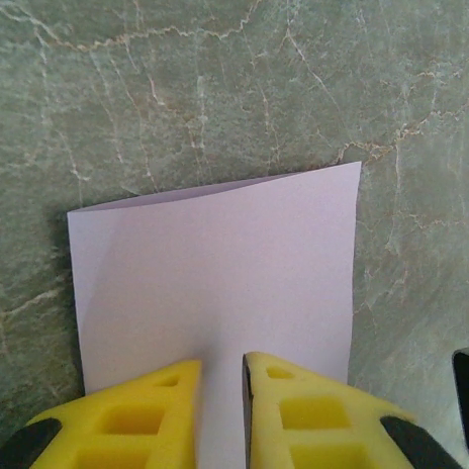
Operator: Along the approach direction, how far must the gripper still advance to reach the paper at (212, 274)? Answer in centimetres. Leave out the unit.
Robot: 1.0
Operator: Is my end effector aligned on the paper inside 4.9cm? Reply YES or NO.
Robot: YES
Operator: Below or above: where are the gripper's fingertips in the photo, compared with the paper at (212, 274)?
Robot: below
